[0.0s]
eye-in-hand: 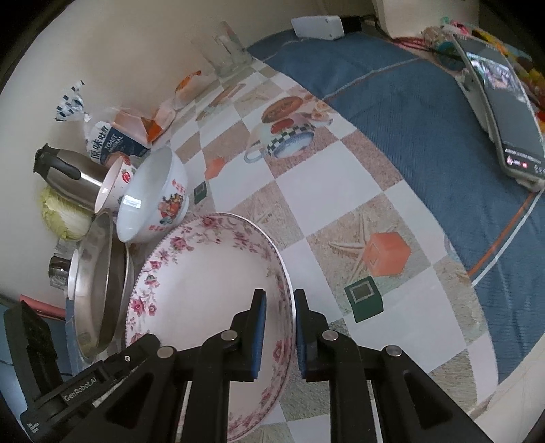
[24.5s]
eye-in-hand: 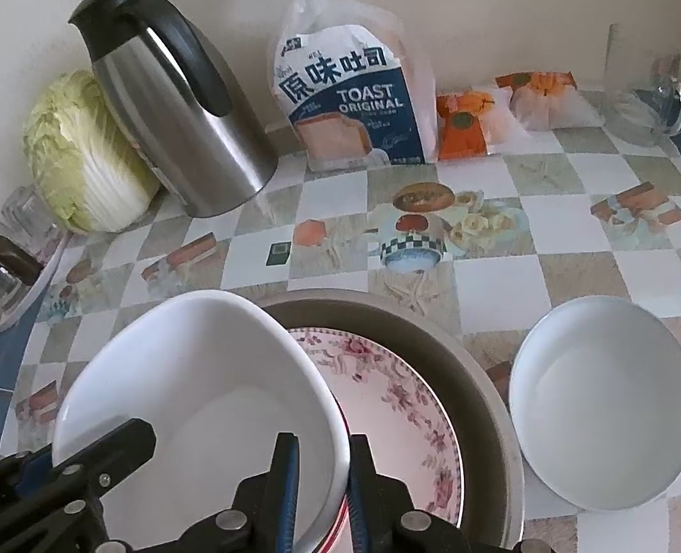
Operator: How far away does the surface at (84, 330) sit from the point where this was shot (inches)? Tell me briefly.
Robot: Maybe 15 inches.
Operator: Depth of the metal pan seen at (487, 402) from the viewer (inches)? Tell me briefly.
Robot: I'd estimate 7 inches.
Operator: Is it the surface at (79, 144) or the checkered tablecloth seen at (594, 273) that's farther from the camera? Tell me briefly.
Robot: The surface at (79, 144) is further.
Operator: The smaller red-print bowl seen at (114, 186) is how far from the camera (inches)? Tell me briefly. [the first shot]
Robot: That's 10 inches.
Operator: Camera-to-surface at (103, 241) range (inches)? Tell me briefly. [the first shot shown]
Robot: Around 11 inches.
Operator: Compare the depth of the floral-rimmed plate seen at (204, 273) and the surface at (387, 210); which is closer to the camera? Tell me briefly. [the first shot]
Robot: The surface at (387, 210), it seems.
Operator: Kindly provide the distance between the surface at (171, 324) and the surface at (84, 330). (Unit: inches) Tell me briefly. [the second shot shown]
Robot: I'd say 13 inches.
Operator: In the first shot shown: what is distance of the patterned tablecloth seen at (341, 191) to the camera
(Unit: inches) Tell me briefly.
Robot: It's about 6 inches away.
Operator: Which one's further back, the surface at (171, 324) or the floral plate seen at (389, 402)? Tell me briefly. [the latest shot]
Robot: The floral plate seen at (389, 402) is farther.
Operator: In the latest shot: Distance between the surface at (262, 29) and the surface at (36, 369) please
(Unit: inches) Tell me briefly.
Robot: ~19 inches
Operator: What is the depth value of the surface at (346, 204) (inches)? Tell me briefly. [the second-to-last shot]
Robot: I'd say 6 inches.
